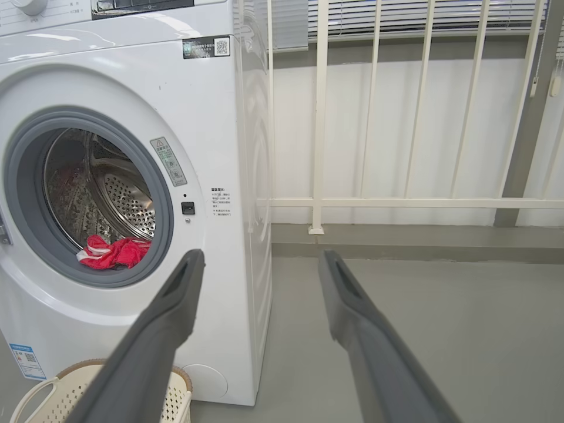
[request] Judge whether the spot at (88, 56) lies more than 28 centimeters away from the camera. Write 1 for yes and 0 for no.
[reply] 1
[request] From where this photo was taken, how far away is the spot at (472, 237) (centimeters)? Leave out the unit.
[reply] 134
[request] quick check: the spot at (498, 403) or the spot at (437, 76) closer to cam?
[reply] spot at (498, 403)
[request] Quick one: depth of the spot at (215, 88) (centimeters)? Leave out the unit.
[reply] 40
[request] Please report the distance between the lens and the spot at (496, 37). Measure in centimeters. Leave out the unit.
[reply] 123
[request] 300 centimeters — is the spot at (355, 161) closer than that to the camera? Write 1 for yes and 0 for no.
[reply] 1
